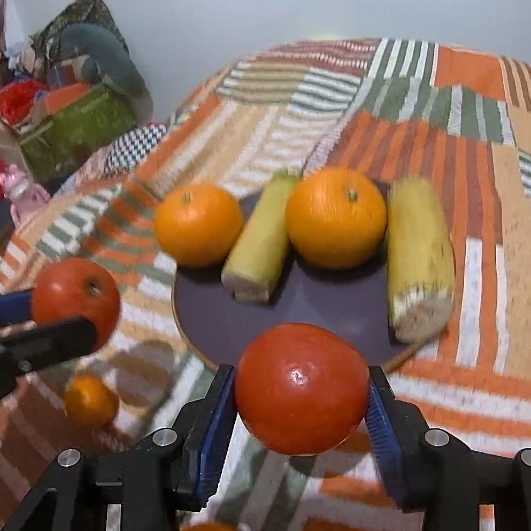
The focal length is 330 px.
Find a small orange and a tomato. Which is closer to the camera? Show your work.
Small orange: pixel (198, 221), depth ≈ 20.4 cm
Tomato: pixel (302, 385), depth ≈ 9.1 cm
Compare the depths: 9.1 < 20.4
Answer: tomato
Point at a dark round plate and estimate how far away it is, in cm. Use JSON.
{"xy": [347, 304], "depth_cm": 20.4}
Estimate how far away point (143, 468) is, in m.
0.063
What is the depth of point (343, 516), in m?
0.126
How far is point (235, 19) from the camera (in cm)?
92.4
